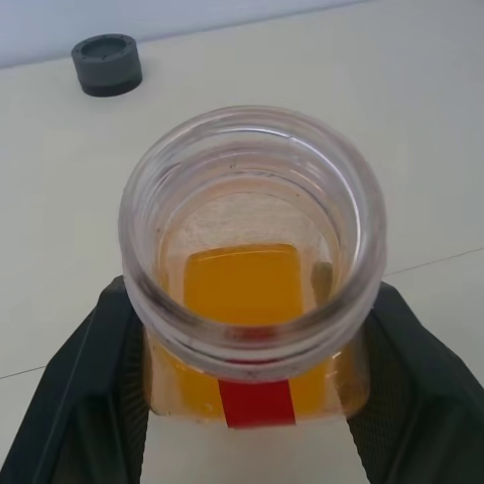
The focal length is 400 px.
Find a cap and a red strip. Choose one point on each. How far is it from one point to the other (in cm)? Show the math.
Cap: pixel (106, 59), depth ≈ 36.4 cm
Red strip: pixel (260, 403), depth ≈ 6.6 cm
Gap across the image ≈ 21.8 cm
Depth gap = 36.4 - 6.6 = 29.8 cm
Total distance = sqrt(gap across the image^2 + depth gap^2) = sqrt(21.8^2 + 29.8^2) = 36.9 cm
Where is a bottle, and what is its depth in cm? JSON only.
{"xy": [207, 194], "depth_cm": 8.5}
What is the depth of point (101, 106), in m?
0.371
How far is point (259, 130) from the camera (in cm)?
7.7
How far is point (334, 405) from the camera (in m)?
0.068
